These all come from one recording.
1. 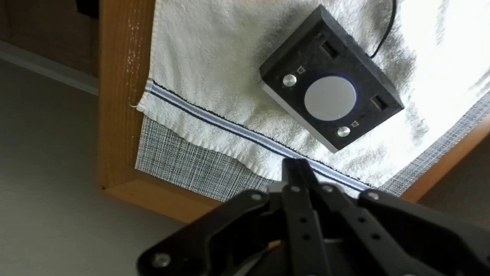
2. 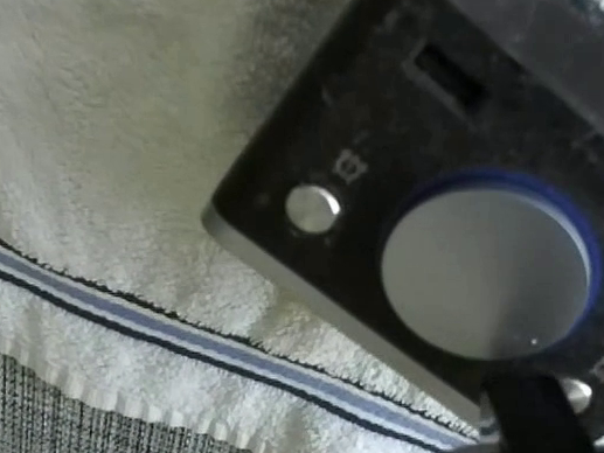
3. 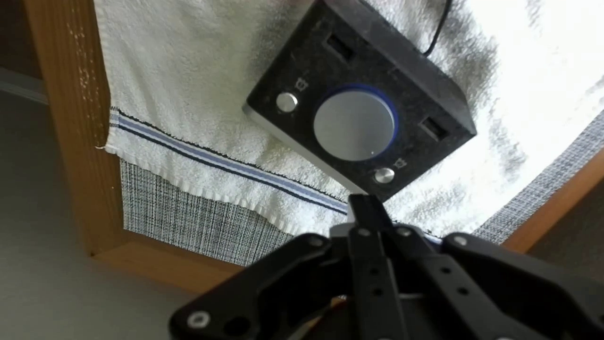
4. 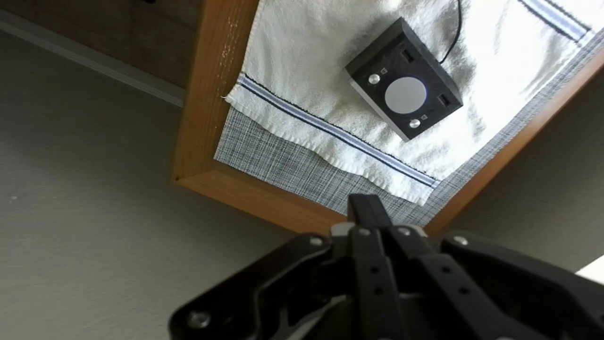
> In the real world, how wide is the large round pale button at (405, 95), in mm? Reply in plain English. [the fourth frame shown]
About 40 mm.
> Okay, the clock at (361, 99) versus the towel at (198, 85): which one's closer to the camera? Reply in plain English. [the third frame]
The clock is closest.
